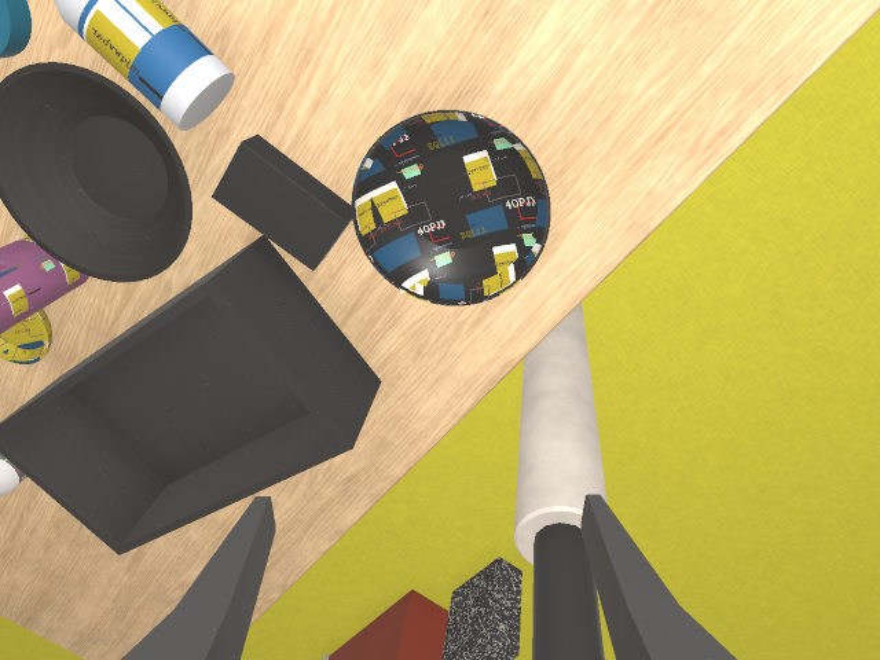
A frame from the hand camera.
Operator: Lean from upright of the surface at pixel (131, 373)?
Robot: 90°
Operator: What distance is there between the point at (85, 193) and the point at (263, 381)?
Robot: 205 millimeters
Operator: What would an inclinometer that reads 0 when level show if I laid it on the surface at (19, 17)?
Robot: 90°
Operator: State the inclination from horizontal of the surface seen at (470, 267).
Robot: 32°
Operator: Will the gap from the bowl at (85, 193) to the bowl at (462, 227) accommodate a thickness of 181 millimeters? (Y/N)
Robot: N
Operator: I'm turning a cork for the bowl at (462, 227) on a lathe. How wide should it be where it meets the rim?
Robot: 131 millimeters
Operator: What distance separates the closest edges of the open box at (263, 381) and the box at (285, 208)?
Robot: 16 millimeters
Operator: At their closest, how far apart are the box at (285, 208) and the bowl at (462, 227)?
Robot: 9 millimeters
